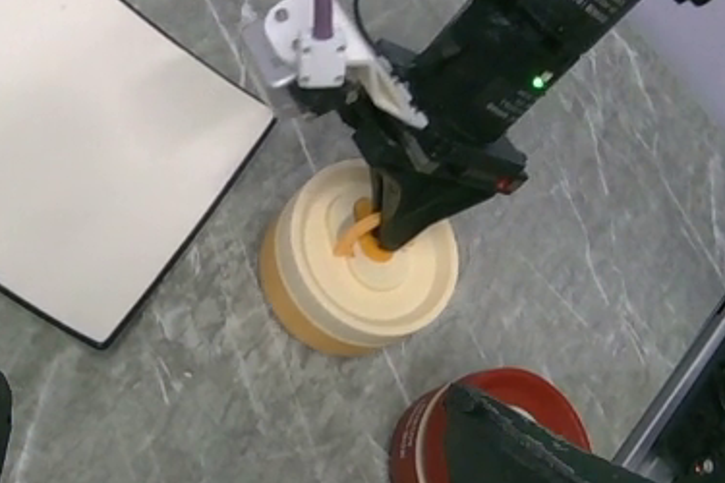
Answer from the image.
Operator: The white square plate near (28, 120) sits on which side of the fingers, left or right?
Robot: Looks like left.
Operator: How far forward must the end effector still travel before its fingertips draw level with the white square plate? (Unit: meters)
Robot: Roughly 0.301 metres.
